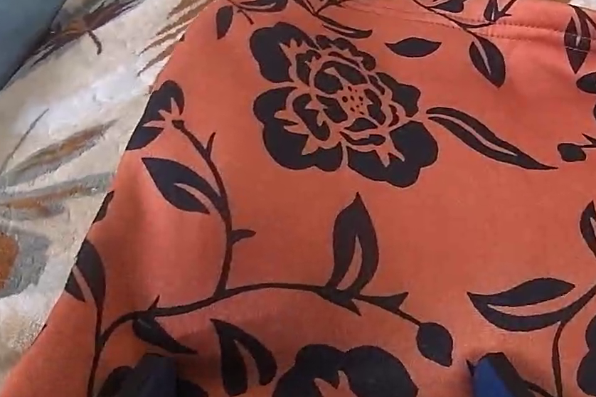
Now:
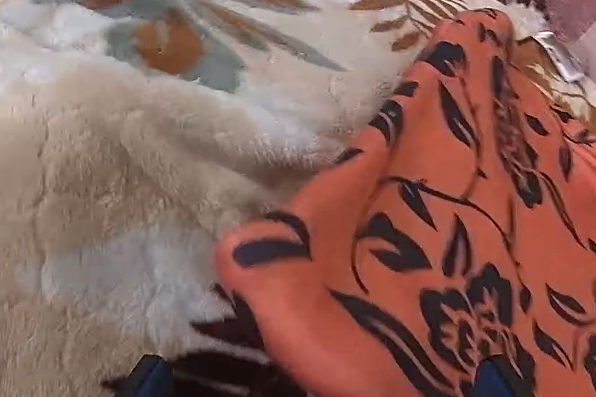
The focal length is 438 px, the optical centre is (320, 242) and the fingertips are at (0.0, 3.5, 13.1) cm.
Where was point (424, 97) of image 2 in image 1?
[122, 201]
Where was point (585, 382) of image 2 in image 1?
out of view
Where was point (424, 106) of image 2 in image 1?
[126, 211]
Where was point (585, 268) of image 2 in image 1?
[558, 204]
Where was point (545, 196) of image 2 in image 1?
[444, 140]
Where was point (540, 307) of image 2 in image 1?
[469, 335]
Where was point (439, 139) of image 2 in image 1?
[161, 235]
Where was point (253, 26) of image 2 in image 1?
[51, 194]
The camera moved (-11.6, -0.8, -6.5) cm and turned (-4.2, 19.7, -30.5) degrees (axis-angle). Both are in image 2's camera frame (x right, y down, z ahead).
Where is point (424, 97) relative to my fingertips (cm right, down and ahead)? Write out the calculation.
Match in image 1: (122, 201)
Lens distortion: significant, but it mostly cancels in the depth
Without the rotation = (122, 201) rotated by (4.2, -19.7, 30.5) degrees = (-24, -12)
Parallax in x = -24 − 424 = -448 px
Pixels from centre = -24 − 320 = -344 px
Depth = (focal length × move right − pixels from centre × move ahead) / parallax = (438 × (-11.6) − (-344) × (-6.5)) / (-448) = (-5080.8 − 2236) / (-448) = -7316.8 / (-448) = 16.3 cm
Right of the camera ≈ 4.1 cm
Down from the camera ≈ -5.8 cm
From the fingertips = (right, down, depth) − fingertips = (4.1, -5.8, 16.3) − (0.0, 3.5, 13.1) = (4.1, -9.3, 3.2) cm
Would closing now pinch that exact spot? no
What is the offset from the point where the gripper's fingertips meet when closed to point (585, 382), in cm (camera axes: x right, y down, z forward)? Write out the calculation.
Match in image 1: out of view, so can't triangulate
Depth by eye ≈ 17.0 cm
Right of the camera ≈ 12.4 cm
Down from the camera ≈ 6.5 cm
From the fingertips = (right, down, depth) − fingertips = (12.4, 6.5, 17.0) − (0.0, 3.5, 13.1) = (12.4, 3.0, 3.9) cm
Would closing now pinch that exact spot? no
